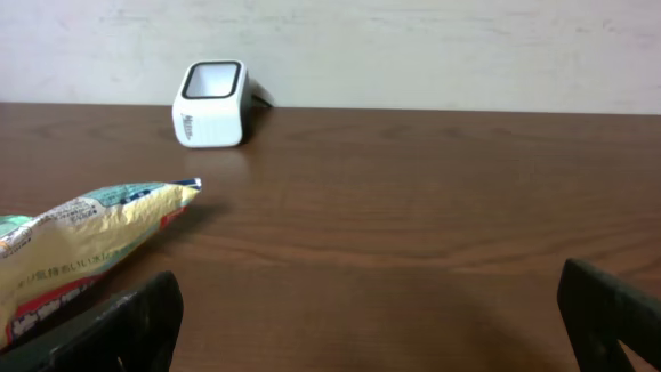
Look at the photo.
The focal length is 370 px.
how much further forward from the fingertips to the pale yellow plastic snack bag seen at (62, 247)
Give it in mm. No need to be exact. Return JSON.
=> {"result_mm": 129}
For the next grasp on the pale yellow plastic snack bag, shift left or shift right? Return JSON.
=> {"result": "left"}
